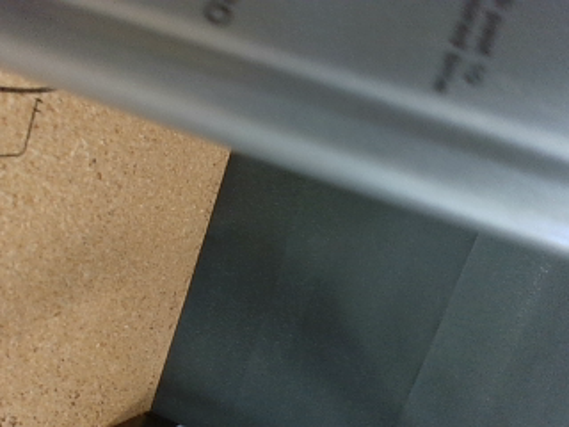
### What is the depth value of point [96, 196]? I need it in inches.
10.5 inches

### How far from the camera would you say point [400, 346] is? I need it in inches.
16.3 inches

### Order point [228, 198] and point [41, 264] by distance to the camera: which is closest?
Point [41, 264]

